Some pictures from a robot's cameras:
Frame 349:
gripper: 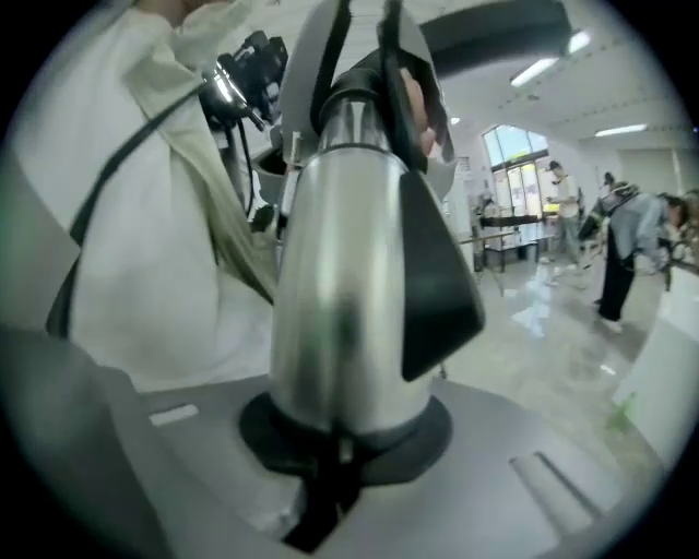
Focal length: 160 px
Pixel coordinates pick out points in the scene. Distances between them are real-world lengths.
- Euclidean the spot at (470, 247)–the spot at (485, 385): 232 centimetres.
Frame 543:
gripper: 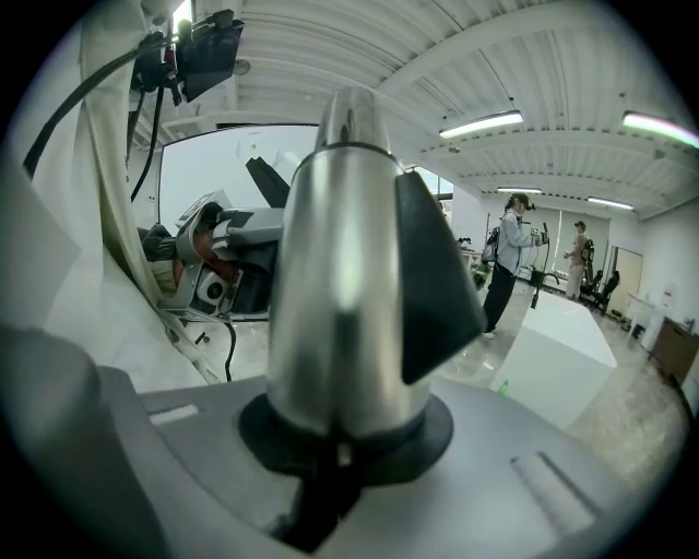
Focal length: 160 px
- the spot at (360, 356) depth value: 5 centimetres.
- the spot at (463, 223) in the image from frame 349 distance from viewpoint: 225 centimetres.
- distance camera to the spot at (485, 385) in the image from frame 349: 73 centimetres.
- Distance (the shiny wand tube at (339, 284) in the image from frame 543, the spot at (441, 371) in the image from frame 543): 149 centimetres.
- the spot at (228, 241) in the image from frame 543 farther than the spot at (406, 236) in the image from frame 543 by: 8 centimetres.
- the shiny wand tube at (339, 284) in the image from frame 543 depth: 5 centimetres.
